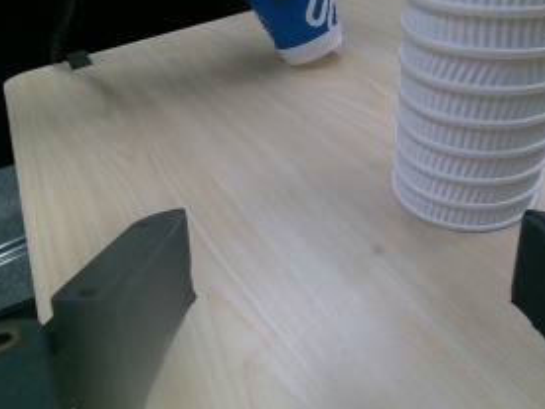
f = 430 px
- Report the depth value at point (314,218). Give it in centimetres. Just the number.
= 23.0
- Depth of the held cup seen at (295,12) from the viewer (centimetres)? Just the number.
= 34.2
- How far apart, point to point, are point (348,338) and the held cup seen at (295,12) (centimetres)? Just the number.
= 26.9
